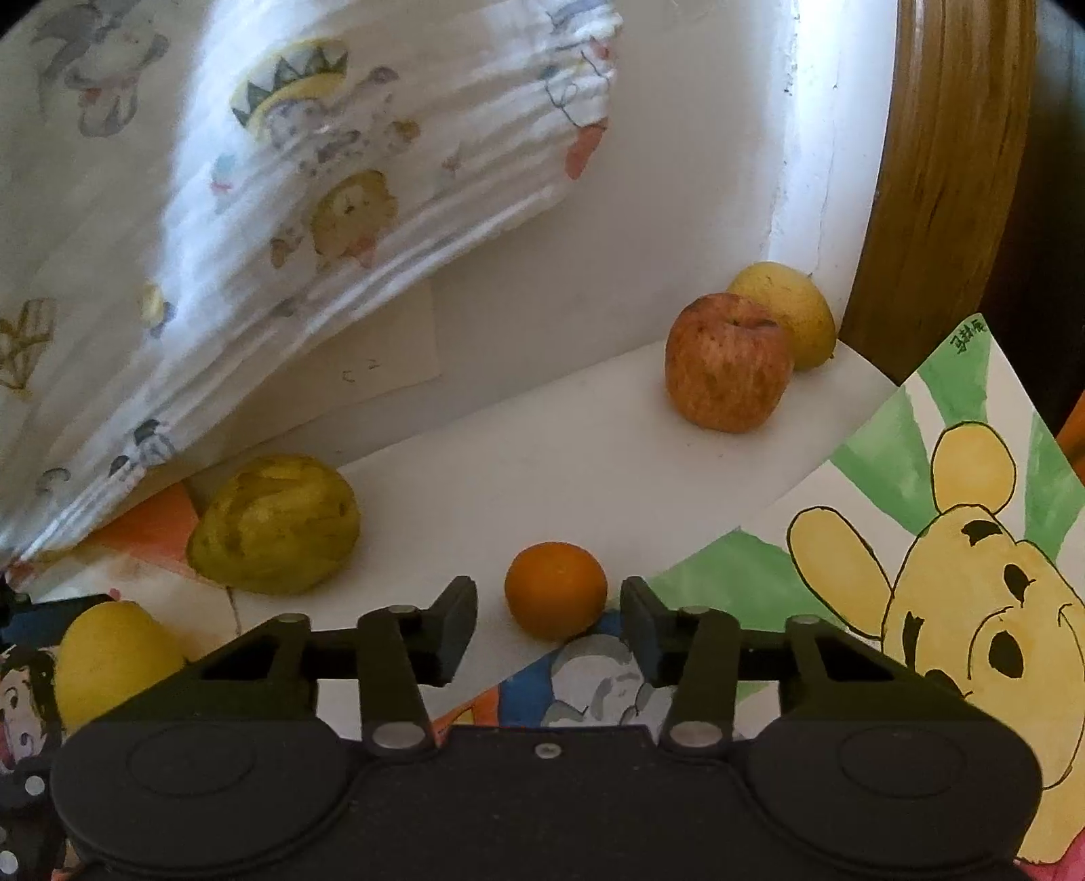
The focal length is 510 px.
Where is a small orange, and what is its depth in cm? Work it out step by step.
Pixel: (555, 585)
Edge pixels: (505, 591), (606, 591)
Apparent size = 606 - 505 = 101 px
Real size: about 3.3 cm
Distance = focal length * real size / apparent size = 510 * 3.3 / 101 = 16.7 cm
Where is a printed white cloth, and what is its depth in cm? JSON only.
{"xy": [224, 179], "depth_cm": 10.5}
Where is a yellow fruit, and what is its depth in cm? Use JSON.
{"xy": [280, 527], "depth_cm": 14.9}
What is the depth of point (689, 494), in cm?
21.1
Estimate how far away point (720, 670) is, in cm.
7.3
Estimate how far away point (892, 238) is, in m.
0.206
